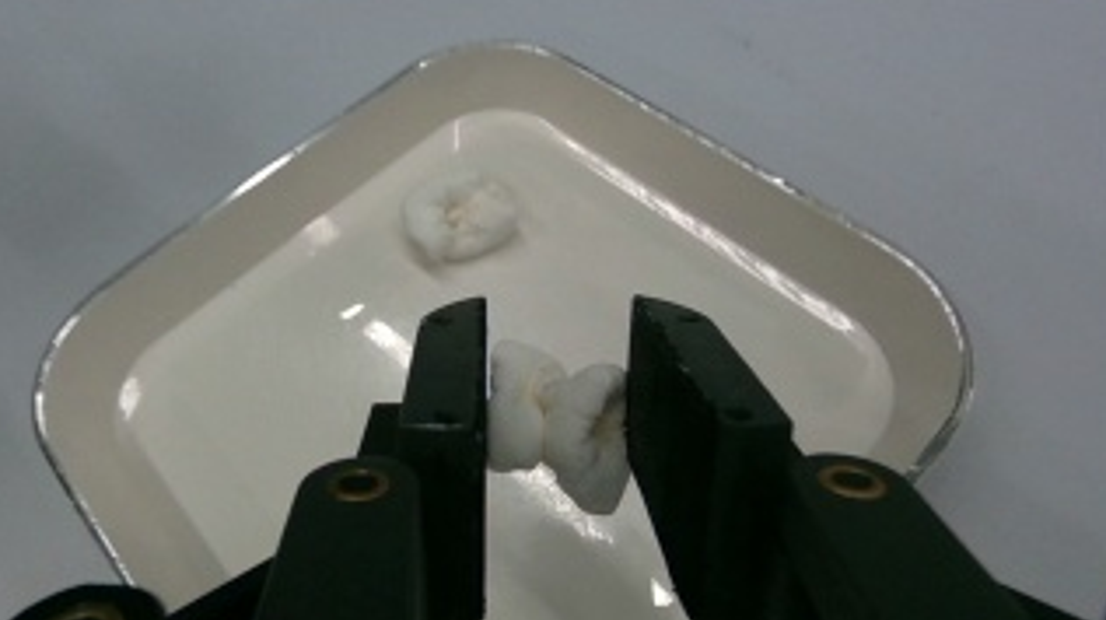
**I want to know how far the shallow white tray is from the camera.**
Approx. 17.8 cm

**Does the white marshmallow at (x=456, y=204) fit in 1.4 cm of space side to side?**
No

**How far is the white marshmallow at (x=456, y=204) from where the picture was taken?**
Approx. 17.7 cm

